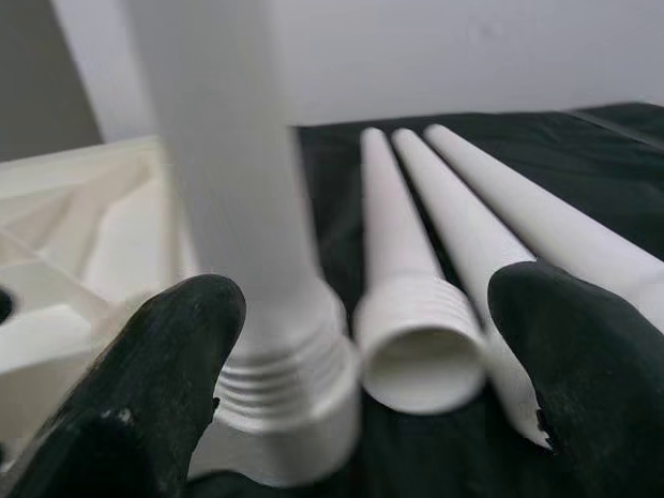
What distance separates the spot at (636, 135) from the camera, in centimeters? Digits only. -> 53.3
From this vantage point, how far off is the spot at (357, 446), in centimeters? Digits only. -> 16.2
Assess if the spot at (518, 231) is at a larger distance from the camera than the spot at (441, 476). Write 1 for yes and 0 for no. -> 1
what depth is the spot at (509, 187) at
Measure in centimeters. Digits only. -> 32.3
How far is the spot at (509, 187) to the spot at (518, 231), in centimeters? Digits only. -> 6.0
